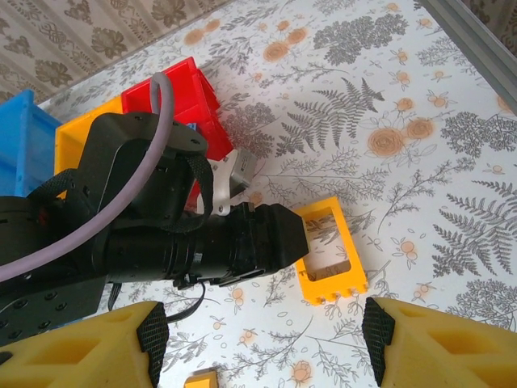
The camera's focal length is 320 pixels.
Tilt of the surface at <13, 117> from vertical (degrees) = 6
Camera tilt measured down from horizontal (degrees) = 60
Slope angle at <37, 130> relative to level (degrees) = 88
